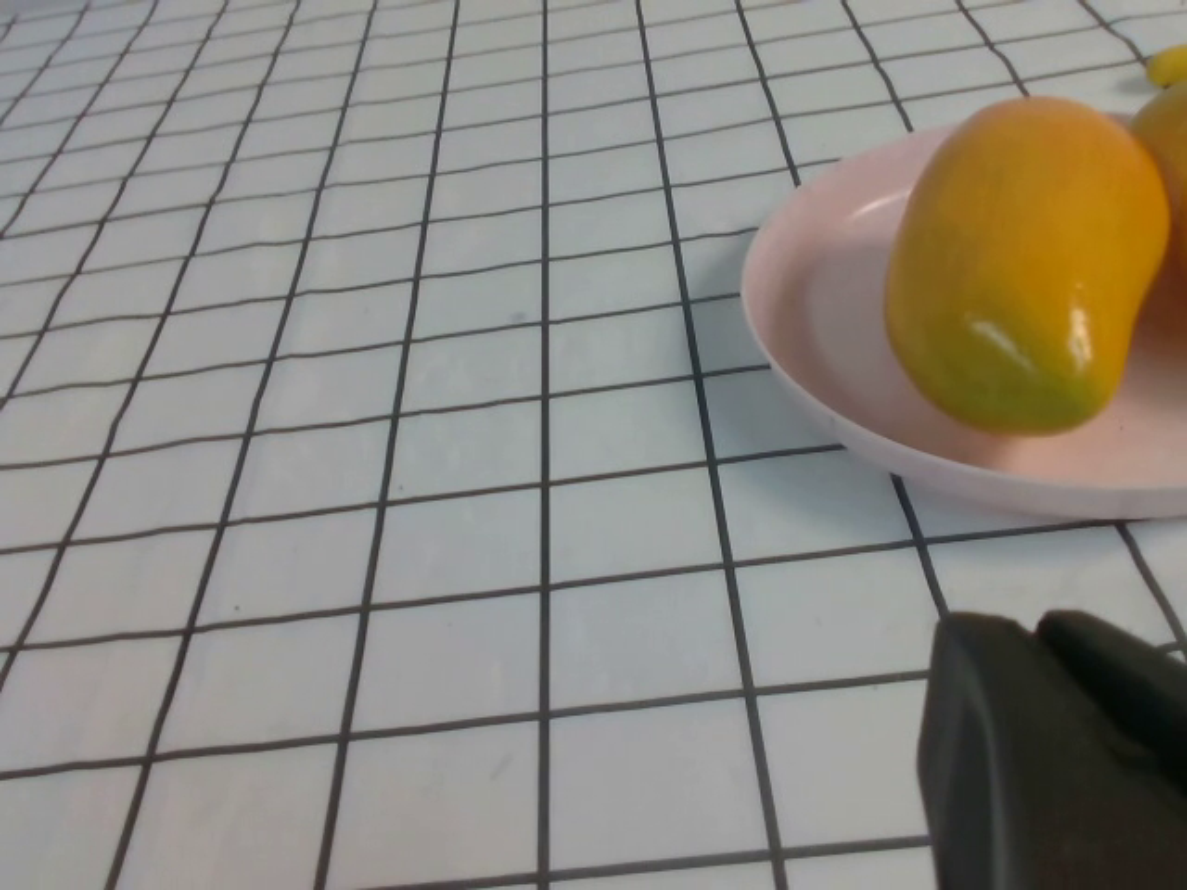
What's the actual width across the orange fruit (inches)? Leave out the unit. 2.4
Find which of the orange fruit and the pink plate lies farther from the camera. pink plate
